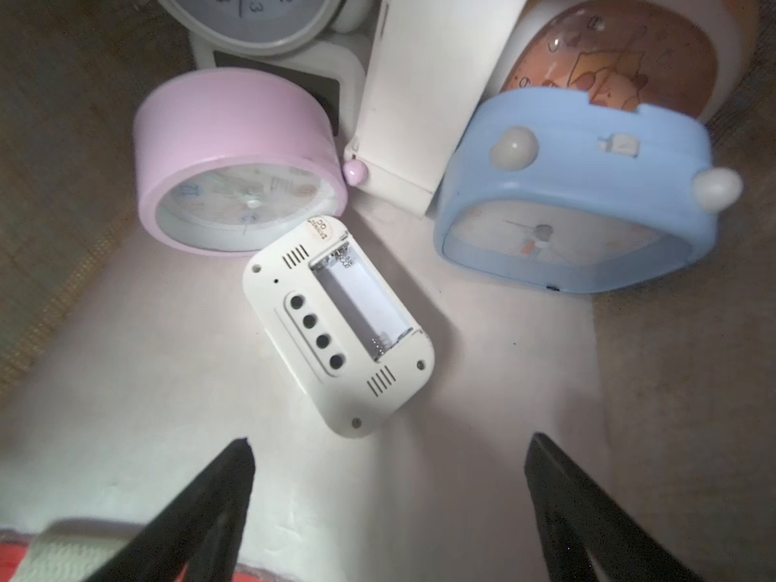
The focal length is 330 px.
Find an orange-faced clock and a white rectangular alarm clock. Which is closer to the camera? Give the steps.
Orange-faced clock: at (619, 55), depth ~ 11.7 cm
White rectangular alarm clock: at (337, 327), depth ~ 14.1 cm
Depths: 11.7 < 14.1
Answer: orange-faced clock
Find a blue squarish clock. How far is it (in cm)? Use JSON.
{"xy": [573, 201], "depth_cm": 10.1}
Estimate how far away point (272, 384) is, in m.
0.158
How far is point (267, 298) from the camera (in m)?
0.143
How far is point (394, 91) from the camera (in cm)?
13.7
